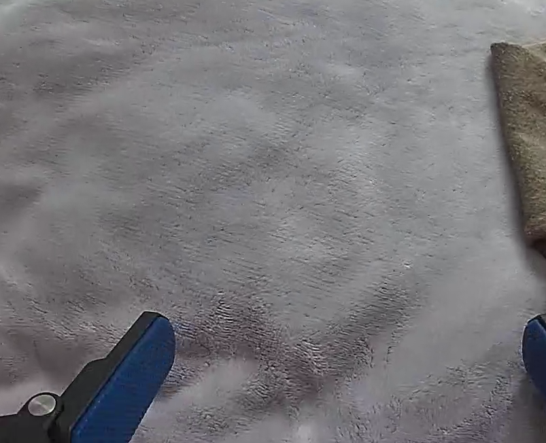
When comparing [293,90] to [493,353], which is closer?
[493,353]

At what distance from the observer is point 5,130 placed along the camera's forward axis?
220 mm

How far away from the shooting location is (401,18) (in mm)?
259

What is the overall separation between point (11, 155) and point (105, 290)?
0.107 m

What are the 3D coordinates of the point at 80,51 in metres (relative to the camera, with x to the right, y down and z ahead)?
(-0.131, -0.107, 0.241)

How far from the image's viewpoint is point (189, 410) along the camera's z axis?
0.166 m

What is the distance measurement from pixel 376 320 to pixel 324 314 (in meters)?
0.024

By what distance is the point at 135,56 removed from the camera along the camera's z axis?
0.784 ft

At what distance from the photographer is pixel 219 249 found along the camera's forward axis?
0.195 meters

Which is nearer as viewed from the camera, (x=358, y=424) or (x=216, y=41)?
(x=358, y=424)

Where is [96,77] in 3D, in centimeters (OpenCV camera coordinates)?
(-11.2, -8.5, 23.3)

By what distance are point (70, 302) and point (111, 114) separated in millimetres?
105

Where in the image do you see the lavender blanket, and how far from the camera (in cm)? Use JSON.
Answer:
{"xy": [208, 139], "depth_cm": 21.7}

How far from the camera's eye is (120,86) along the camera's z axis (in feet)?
0.757

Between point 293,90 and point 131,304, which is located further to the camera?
point 293,90

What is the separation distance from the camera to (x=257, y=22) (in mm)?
251

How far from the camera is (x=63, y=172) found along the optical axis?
21.1 cm

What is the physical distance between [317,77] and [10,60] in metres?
0.217
